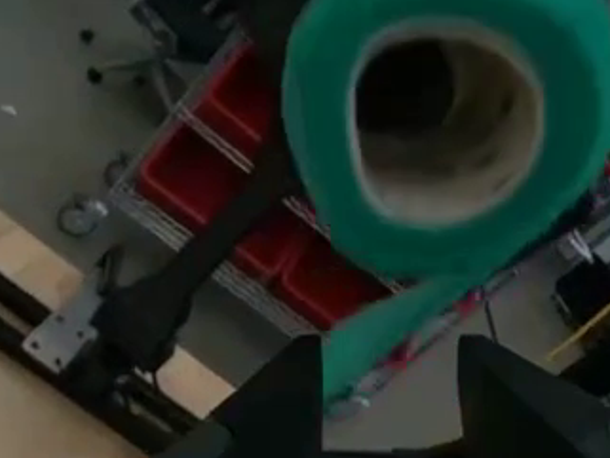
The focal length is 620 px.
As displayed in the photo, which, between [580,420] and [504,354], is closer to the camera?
[580,420]

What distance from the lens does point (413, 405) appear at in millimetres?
2819

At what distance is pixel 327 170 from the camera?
0.10m

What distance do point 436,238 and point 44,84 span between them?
2.83 meters

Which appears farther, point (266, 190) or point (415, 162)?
point (266, 190)

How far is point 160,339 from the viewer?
645 millimetres

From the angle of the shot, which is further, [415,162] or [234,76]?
[234,76]

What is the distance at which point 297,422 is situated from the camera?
7.3 centimetres

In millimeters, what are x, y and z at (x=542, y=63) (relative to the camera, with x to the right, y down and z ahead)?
(36, -25, 91)

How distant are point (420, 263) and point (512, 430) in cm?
3.4

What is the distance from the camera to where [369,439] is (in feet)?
7.88

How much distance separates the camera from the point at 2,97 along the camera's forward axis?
7.747 feet

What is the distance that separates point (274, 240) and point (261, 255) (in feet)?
0.33

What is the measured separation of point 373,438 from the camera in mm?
2421

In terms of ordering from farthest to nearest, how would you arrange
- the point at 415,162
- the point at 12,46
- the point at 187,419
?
the point at 12,46 → the point at 187,419 → the point at 415,162

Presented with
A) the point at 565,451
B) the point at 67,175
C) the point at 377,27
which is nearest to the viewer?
the point at 565,451

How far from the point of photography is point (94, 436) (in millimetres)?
666

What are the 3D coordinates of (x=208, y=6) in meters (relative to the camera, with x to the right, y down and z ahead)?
(-0.448, -1.037, 2.933)

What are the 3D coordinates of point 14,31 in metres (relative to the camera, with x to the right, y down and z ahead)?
(-1.256, -0.855, 2.749)

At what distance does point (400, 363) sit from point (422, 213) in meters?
2.21

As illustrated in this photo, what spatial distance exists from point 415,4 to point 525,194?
1.39 inches

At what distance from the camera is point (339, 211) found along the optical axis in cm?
10.5

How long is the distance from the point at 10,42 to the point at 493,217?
9.759 ft
